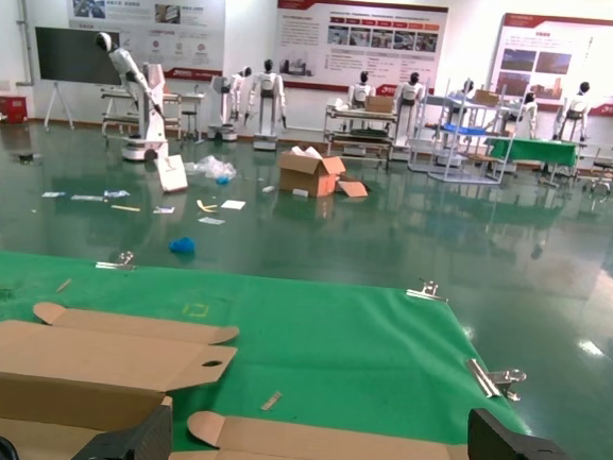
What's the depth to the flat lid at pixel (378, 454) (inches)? About 16.5 in.
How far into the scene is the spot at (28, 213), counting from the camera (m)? About 3.135 m.
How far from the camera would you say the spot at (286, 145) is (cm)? About 660.5 cm.
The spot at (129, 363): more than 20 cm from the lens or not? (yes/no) Yes.
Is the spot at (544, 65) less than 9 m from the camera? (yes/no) Yes.
